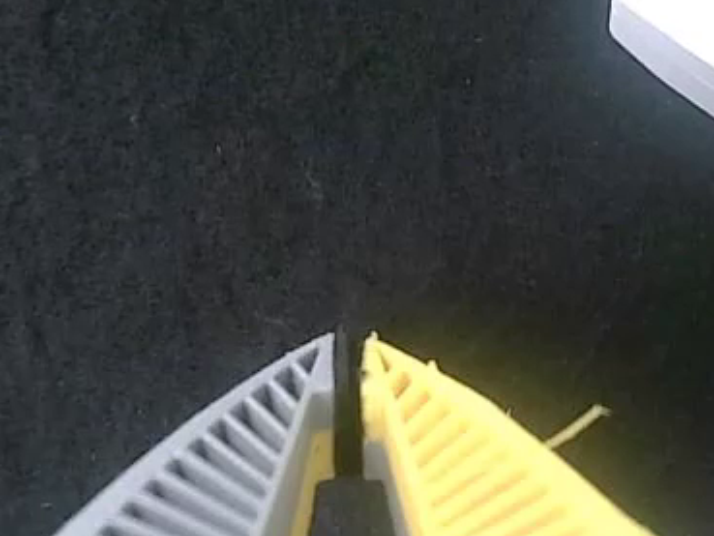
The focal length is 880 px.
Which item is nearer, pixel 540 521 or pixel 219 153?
pixel 540 521

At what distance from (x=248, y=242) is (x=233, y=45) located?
0.041m

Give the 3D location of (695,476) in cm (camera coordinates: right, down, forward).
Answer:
(5.9, 3.6, 15.1)

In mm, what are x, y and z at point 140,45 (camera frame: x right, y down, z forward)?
(-43, -44, 179)

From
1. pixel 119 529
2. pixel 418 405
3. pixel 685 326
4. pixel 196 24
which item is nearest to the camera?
pixel 119 529

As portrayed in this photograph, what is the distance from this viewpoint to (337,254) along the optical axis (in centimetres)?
16.6

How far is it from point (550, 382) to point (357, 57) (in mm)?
74

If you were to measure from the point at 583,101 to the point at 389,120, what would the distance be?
38 mm

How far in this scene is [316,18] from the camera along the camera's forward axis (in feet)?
0.584

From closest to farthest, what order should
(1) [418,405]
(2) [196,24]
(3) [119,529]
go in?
(3) [119,529]
(1) [418,405]
(2) [196,24]

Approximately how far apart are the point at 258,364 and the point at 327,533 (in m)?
0.032

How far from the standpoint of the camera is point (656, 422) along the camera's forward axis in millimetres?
153

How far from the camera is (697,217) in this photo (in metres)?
0.161

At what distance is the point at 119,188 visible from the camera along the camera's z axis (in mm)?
173

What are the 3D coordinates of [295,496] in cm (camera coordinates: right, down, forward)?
(-0.7, 2.6, 10.2)

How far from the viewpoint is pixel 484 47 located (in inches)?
6.83

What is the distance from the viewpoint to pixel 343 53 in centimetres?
17.5

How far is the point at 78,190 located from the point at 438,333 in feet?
0.242

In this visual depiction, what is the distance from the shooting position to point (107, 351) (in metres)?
0.165

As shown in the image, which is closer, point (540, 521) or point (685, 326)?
point (540, 521)

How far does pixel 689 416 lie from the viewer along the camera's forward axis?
0.502 ft

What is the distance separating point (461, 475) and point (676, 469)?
67 mm

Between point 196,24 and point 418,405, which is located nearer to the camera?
point 418,405
